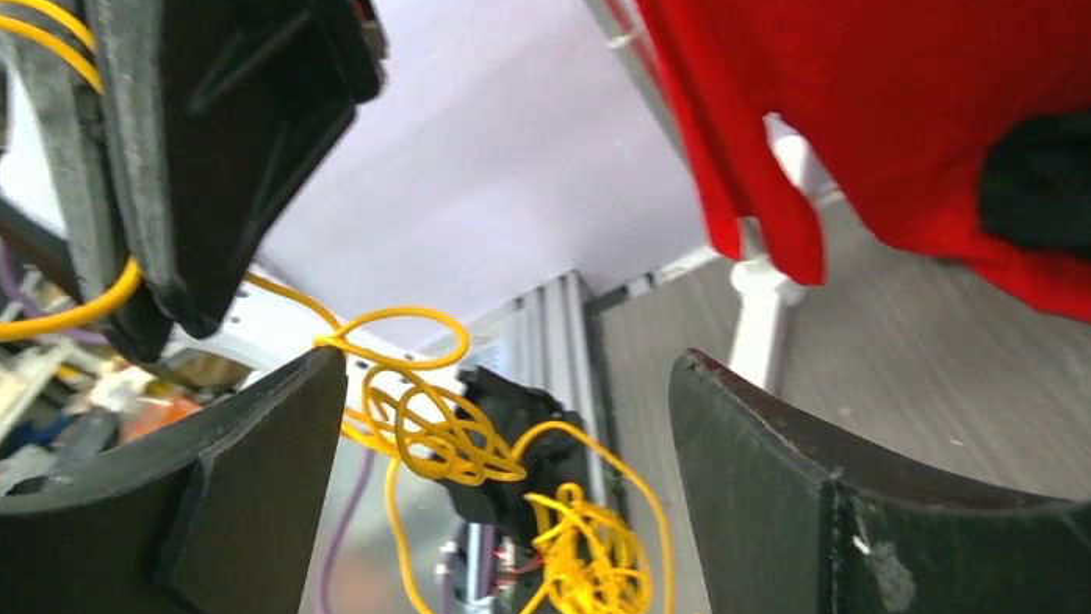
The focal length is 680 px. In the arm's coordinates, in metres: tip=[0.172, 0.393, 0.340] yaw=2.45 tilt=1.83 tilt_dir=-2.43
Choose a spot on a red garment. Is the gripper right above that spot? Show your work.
Red garment: pixel (908, 21)
Where the gripper would land: (502, 361)
Offset right in the image ~ 0.203 m
Offset up in the image ~ 0.283 m
Image right, in the arm's axes = (cos(yaw), sin(yaw)) = (cos(2.45), sin(2.45)) = (-0.770, 0.638)
Image up, in the arm's axes = (-sin(yaw), cos(yaw)) = (-0.638, -0.770)
Move = offset right * image right + offset up * image up = 0.203 * (-0.770, 0.638) + 0.283 * (-0.638, -0.770) = (-0.337, -0.088) m
New position = tip + move = (0.172, 0.393) + (-0.337, -0.088) = (-0.165, 0.305) m
Distance to move = sqrt((-0.337)**2 + (-0.088)**2) = 0.348 m
Lined up (within 0.02 m)? 0.348 >= 0.02, so no
